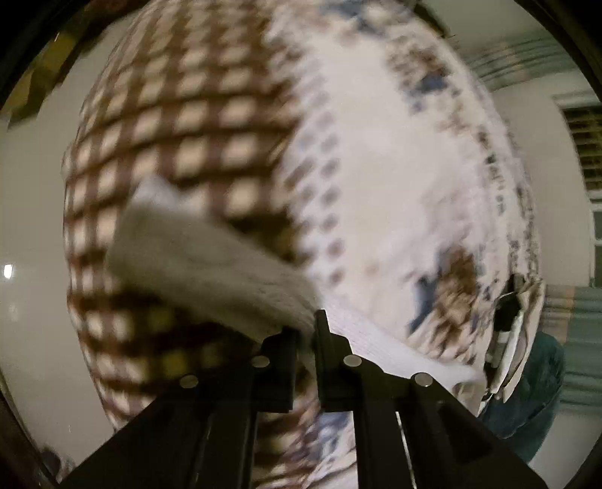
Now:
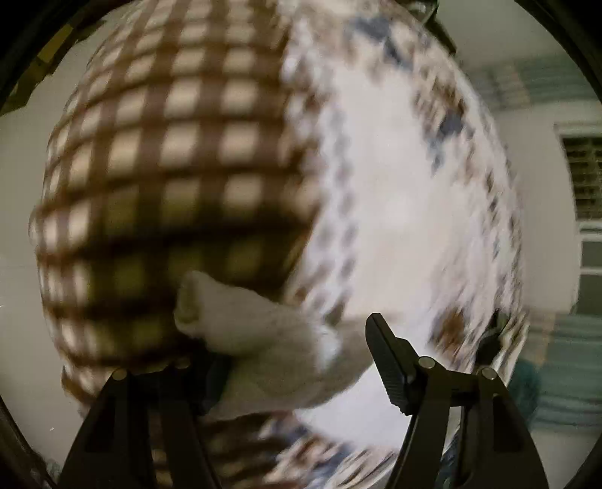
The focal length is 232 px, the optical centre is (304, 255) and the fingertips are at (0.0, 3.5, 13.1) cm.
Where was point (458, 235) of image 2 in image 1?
[452, 175]
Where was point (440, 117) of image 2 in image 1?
[419, 75]
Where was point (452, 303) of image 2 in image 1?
[456, 241]
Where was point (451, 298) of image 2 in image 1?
[454, 236]
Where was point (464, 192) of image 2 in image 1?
[453, 141]
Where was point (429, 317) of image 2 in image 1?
[431, 245]
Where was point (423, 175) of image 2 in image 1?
[402, 114]
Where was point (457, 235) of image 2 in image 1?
[450, 175]
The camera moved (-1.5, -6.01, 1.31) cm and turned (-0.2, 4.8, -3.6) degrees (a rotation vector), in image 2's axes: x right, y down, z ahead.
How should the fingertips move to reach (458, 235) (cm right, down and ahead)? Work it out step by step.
Same point in image 1: (452, 175)
Lens distortion: too large to triangulate
Estimated depth ~ 22.2 cm
Right of the camera ~ 17.7 cm
Down from the camera ~ -2.3 cm
Offset = (right, down, depth) - fingertips = (17.7, -2.3, 22.2) - (0.0, 3.5, 13.1) = (17.7, -5.8, 9.1) cm
Is that point where the fingertips would close? no
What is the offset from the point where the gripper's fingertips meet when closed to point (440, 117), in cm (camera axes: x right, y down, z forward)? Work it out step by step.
Same point in image 1: (419, 75)
Lens distortion: too large to triangulate
Estimated depth ~ 20.2 cm
Right of the camera ~ 16.0 cm
Down from the camera ~ -16.2 cm
Offset = (right, down, depth) - fingertips = (16.0, -16.2, 20.2) - (0.0, 3.5, 13.1) = (16.0, -19.7, 7.1) cm
Is that point where the fingertips would close? no
